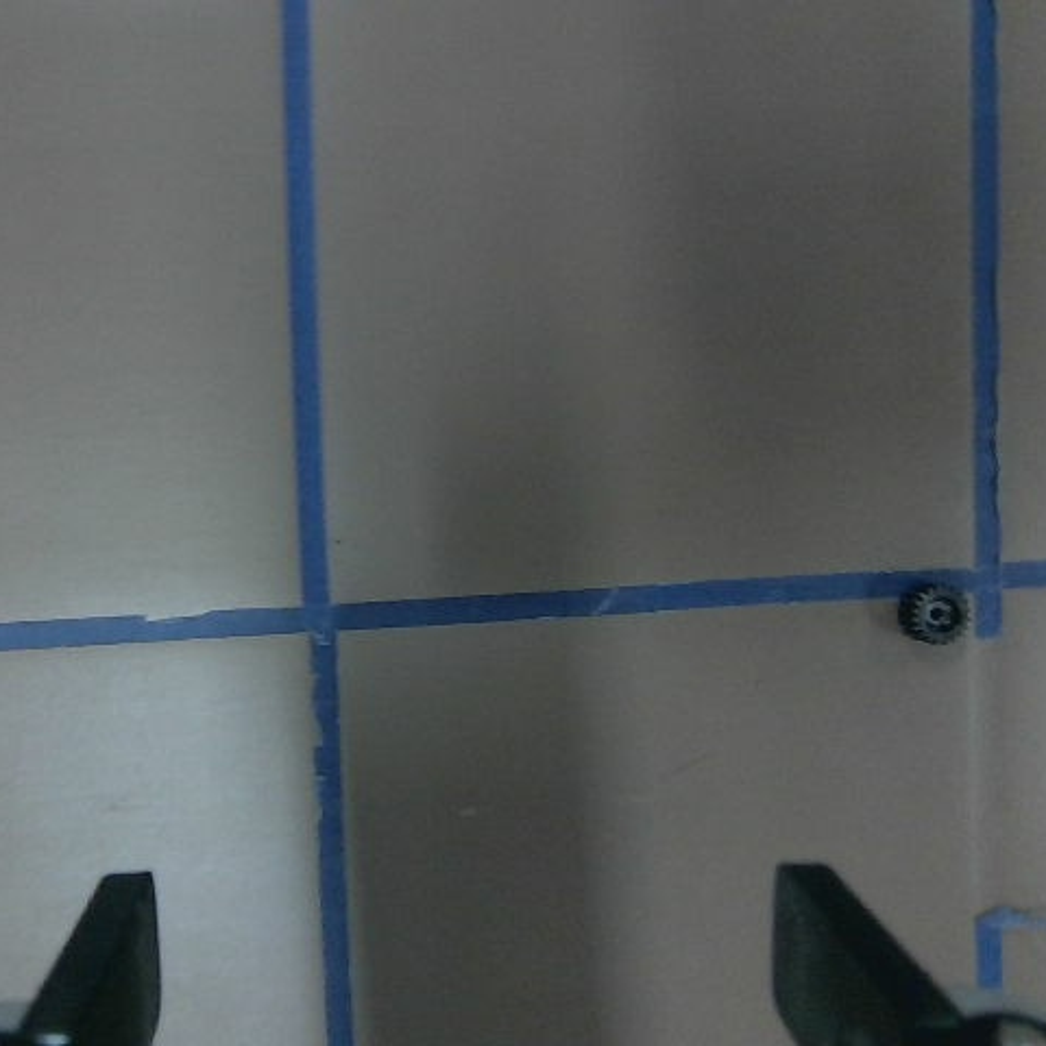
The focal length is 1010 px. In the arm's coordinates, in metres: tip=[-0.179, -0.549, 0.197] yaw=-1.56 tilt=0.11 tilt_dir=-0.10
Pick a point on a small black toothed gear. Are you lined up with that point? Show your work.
Small black toothed gear: at (933, 611)
Going straight down, the gripper lands at: (413, 680)
Error right in the image ≈ 0.186 m
Error up in the image ≈ 0.022 m
Image right, in the arm's axes = (cos(yaw), sin(yaw)) = (cos(-1.56), sin(-1.56)) = (0.011, -1.000)
Image up, in the arm's axes = (-sin(yaw), cos(yaw)) = (1.000, 0.011)
Move = error right × image right + error up × image up = 0.186 × (0.011, -1.000) + 0.022 × (1.000, 0.011) = (0.024, -0.186) m
New position = tip + move = (-0.179, -0.549) + (0.024, -0.186) = (-0.155, -0.735) m
Length of the move = √(0.024² + (-0.186)²) = 0.188 m
Lined up (within 0.02 m)? 0.188 ≥ 0.02, so no
